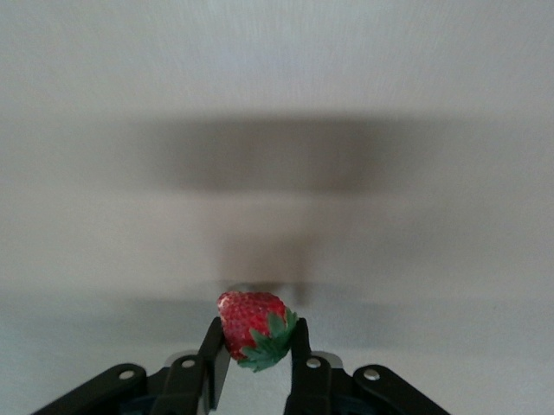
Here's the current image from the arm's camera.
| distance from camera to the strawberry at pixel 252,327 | 13.6cm |
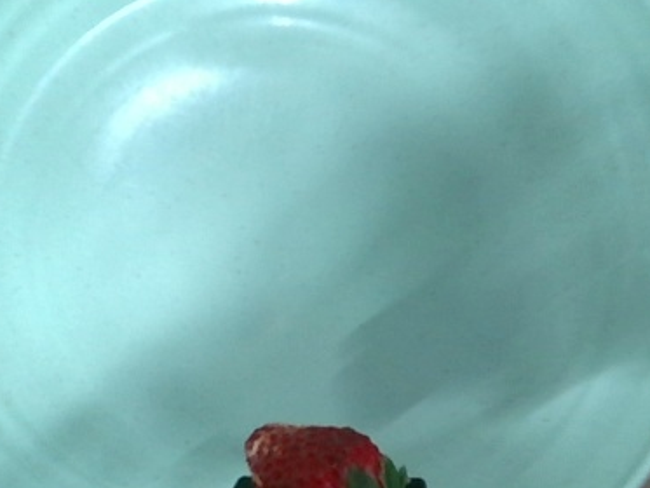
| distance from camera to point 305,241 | 16.0cm |
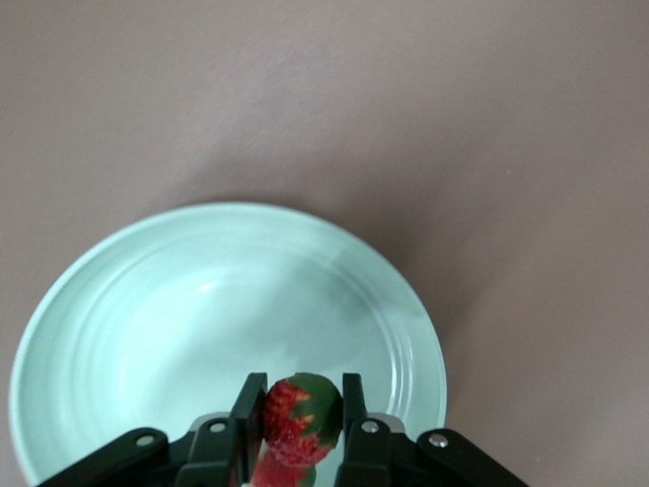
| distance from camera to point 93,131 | 17.6cm |
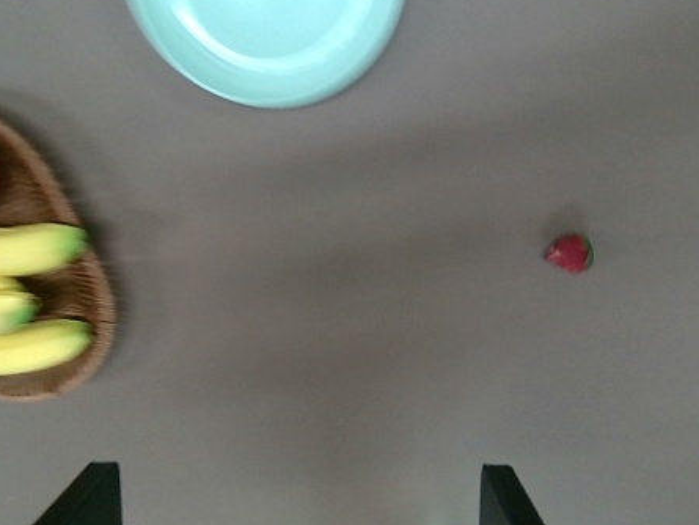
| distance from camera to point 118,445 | 60.4cm |
